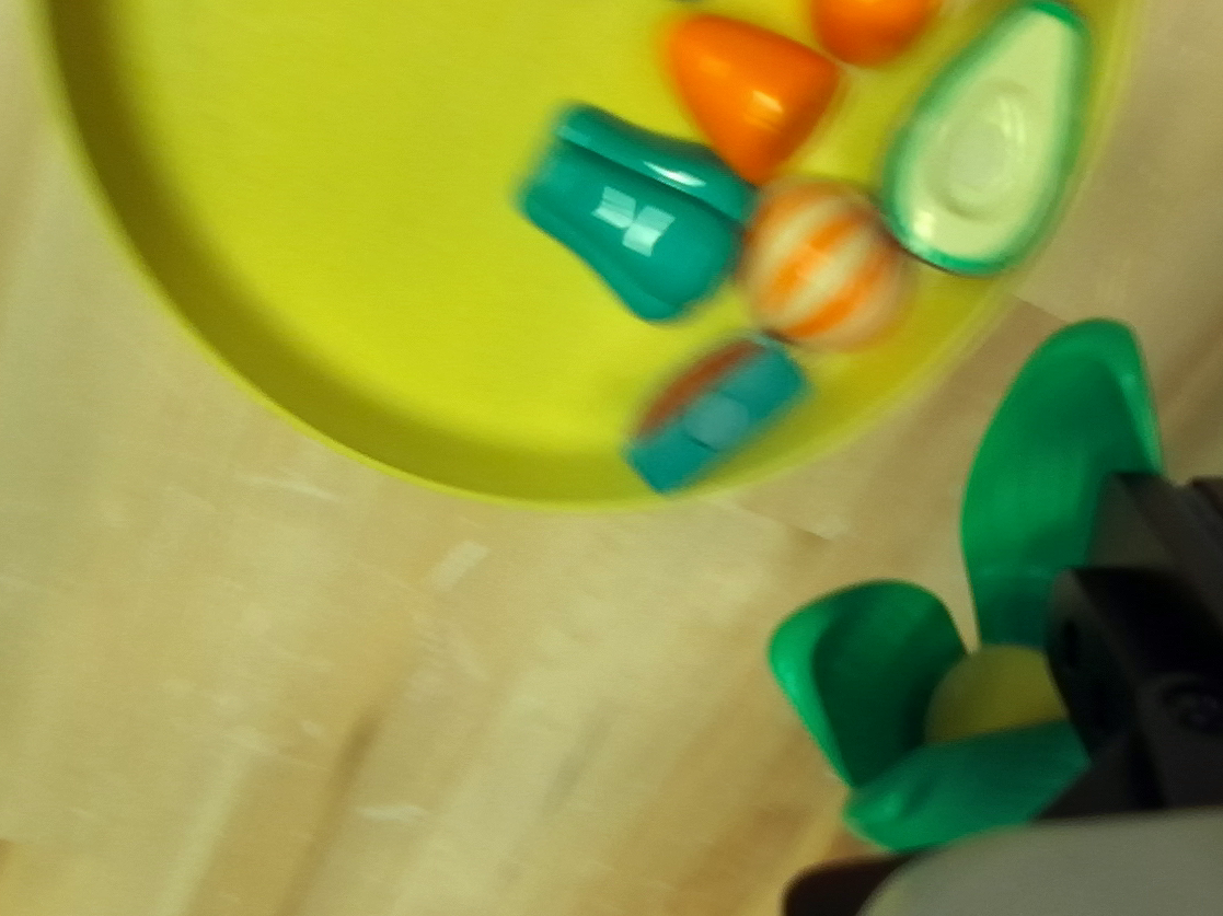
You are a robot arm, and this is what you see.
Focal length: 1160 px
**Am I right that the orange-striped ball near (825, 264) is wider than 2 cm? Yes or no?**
Yes

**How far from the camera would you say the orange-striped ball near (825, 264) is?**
300 mm

